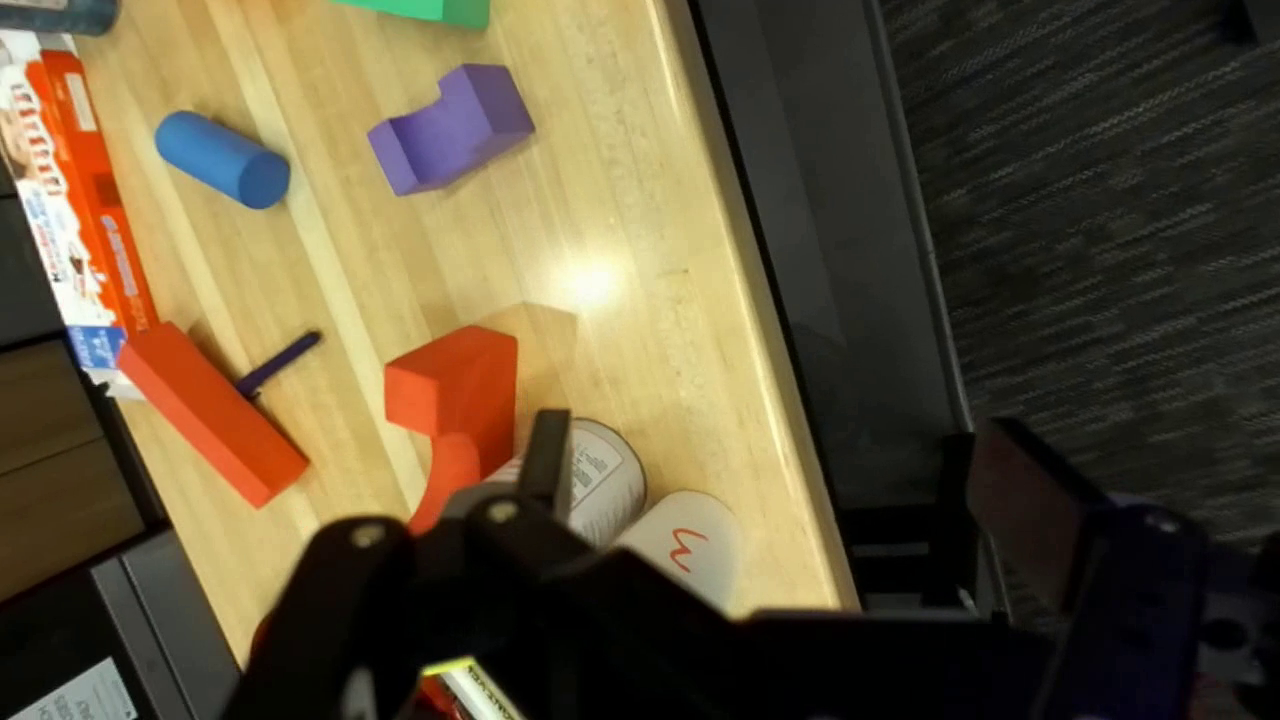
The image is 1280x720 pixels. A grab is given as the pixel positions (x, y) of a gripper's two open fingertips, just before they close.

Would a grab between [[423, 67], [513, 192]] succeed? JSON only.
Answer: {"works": true}

